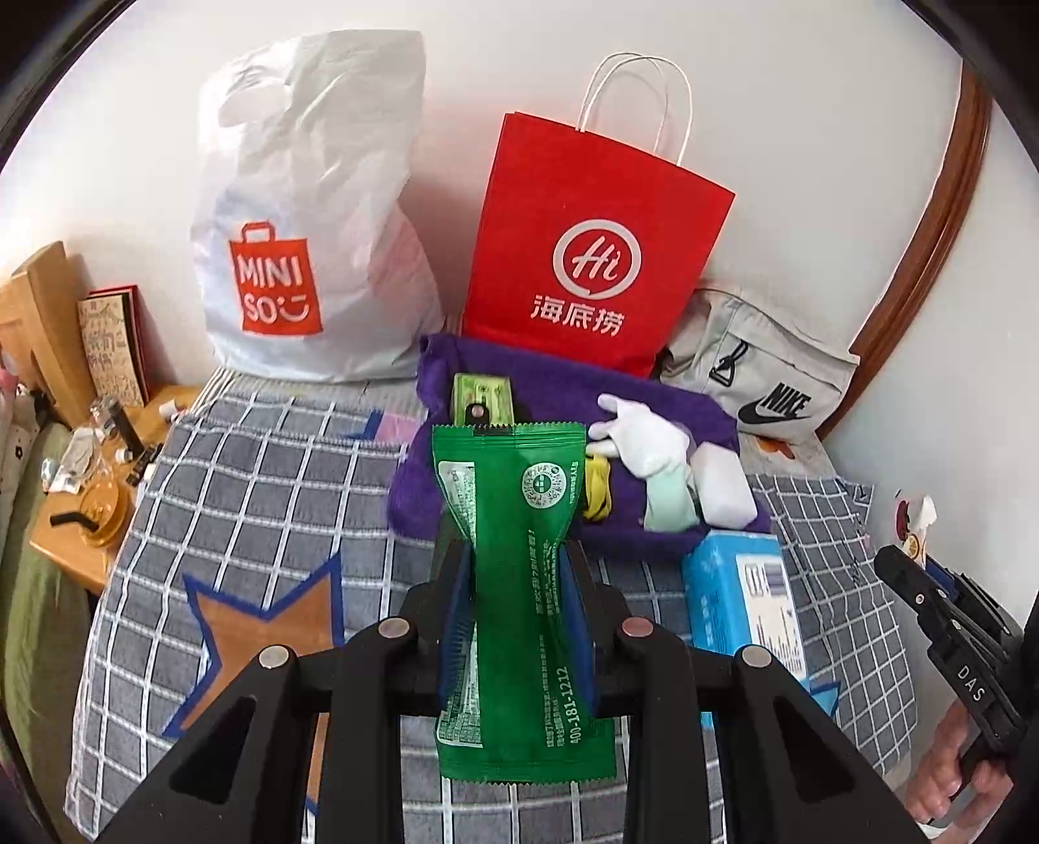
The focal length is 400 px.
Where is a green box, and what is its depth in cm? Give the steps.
Position in the image: (484, 395)
Opposite edges: (452, 399), (512, 399)
Apparent size = 512 − 452 = 60 px
Real size ≈ 5.5 cm
Depth = focal length × real size / apparent size = 400 × 5.5 / 60 = 36.7 cm
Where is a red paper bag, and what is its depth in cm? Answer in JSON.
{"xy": [584, 241], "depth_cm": 32.7}
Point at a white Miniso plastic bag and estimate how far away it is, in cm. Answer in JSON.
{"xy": [304, 228], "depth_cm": 22.0}
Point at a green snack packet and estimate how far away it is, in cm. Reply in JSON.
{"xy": [520, 598], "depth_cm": 11.4}
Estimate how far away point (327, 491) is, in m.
0.296
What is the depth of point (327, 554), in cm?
26.5
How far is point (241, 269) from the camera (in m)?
0.244
